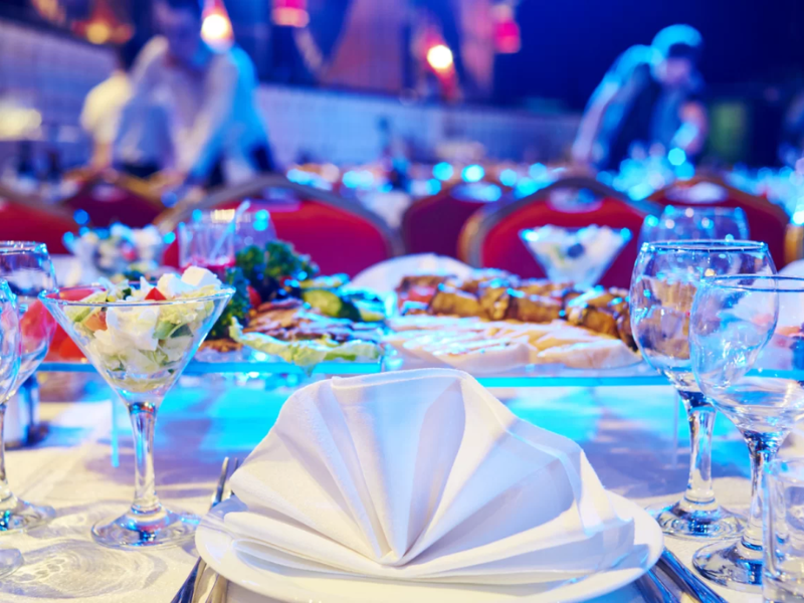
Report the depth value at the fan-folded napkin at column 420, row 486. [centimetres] Roughly 76.4 cm from the viewpoint.
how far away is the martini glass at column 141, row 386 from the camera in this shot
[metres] Looks like 0.873 m.
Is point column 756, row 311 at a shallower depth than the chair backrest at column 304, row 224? Yes
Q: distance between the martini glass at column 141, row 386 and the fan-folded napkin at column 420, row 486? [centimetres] It comes to 21.9 cm.
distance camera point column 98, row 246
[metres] 1.541 m or so.
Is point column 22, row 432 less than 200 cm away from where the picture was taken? Yes
